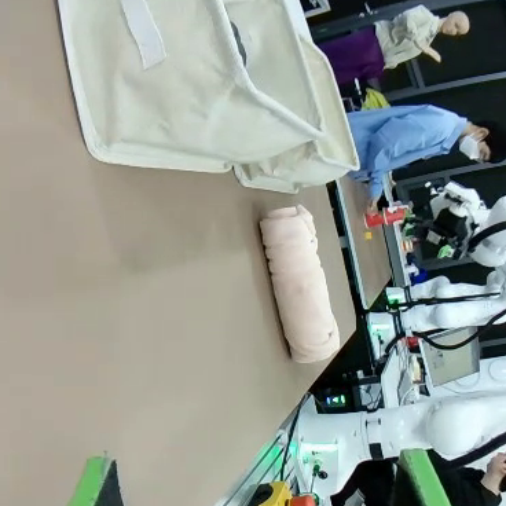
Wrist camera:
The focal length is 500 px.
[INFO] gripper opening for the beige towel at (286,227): 7.2 cm
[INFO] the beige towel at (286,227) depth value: 65.3 cm
